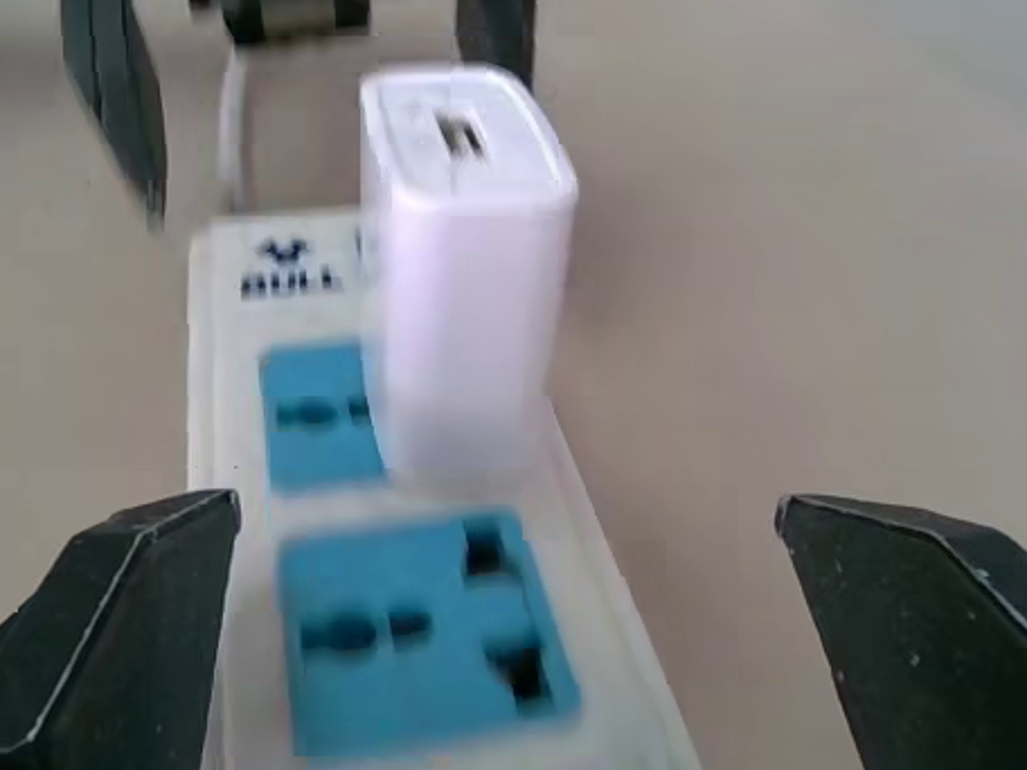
(1) Need the charger's length.
Solution: 6.2 cm
(2) need width of the charger
Solution: 2.5 cm
